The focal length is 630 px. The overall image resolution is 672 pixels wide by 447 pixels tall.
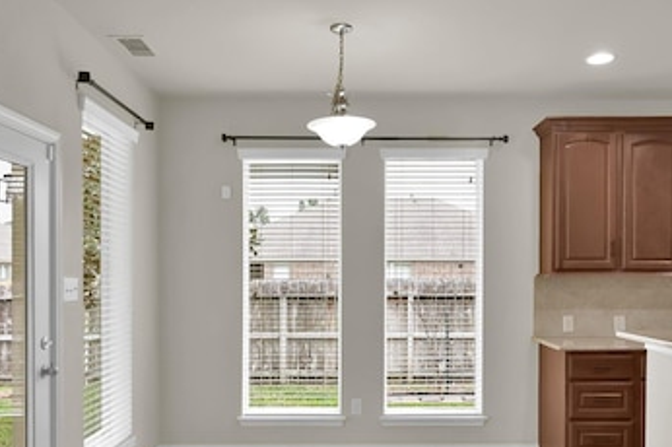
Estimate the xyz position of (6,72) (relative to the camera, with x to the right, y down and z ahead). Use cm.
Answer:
(-144, -65, 287)

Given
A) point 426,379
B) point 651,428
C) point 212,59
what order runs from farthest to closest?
1. point 426,379
2. point 212,59
3. point 651,428

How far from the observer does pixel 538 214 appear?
4939 millimetres

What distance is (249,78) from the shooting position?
454 cm

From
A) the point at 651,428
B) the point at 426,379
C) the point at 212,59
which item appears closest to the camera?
the point at 651,428

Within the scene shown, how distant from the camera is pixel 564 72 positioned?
14.5ft

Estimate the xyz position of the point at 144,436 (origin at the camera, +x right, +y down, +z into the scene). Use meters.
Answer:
(-1.40, 1.56, 4.51)

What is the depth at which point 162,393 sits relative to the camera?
4894 millimetres

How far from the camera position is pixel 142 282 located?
455cm

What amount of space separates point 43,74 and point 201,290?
2193mm

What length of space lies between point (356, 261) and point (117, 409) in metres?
2.04

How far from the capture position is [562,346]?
4.36m

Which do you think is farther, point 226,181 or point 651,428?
point 226,181

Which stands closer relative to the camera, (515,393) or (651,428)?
(651,428)

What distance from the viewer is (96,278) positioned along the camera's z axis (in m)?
3.81

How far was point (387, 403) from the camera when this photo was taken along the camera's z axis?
4.90 metres

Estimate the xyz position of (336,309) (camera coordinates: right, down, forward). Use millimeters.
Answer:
(8, 694, 4960)

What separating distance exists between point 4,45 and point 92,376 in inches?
73.4

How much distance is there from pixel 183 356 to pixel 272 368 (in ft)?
2.32

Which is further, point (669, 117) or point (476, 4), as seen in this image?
point (669, 117)

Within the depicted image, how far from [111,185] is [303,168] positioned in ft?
5.05

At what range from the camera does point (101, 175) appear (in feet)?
12.9

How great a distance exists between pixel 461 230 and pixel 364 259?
81cm
